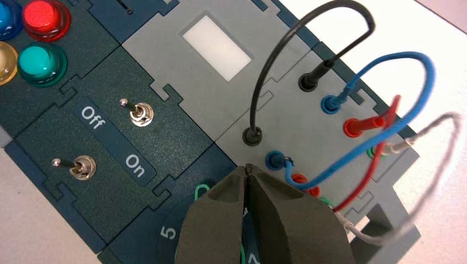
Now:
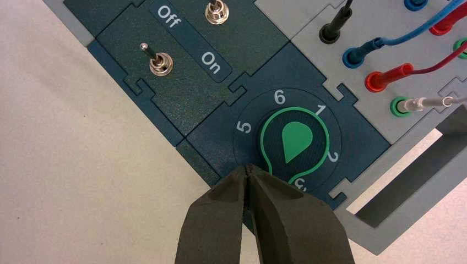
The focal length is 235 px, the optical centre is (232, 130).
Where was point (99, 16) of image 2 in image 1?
[19, 116]
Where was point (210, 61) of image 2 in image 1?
[134, 164]
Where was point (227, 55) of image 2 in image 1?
[152, 158]
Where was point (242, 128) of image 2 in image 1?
[166, 234]
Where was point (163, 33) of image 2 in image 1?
[86, 134]
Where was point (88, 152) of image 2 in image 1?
[21, 233]
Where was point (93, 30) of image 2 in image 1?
[12, 131]
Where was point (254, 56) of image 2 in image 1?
[178, 158]
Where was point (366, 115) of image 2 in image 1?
hidden
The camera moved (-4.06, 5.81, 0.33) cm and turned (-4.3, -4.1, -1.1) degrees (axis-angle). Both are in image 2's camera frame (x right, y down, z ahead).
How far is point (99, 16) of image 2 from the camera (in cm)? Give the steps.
In image 1: (19, 116)
Lens distortion: small
Corrected for the turn = (19, 116) rotated by (4.3, 4.1, 1.1) degrees = (47, 96)
Disparity in y = 96 − 16 = 80 px
Pixels from centre = 96 − 130 = -34 px
Depth = (focal length × move down − pixels from centre × move ahead) ÷ disparity = (235 × 5.81 − (-34) × 0.33) ÷ 80 = (1365.35 − (-11.22)) ÷ 80 = 1376.57 ÷ 80 = 17.2 cm
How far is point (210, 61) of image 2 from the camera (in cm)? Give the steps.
In image 1: (134, 164)
Lens distortion: small
Corrected for the turn = (134, 164) rotated by (4.3, 4.1, 1.1) degrees = (153, 144)
Disparity in y = 144 − 61 = 83 px
Pixels from centre = 144 − 130 = 14 px
Depth = (focal length × move down − pixels from centre × move ahead) ÷ disparity = (235 × 5.81 − 14 × 0.33) ÷ 83 = (1365.35 − 4.62) ÷ 83 = 1360.73 ÷ 83 = 16.4 cm
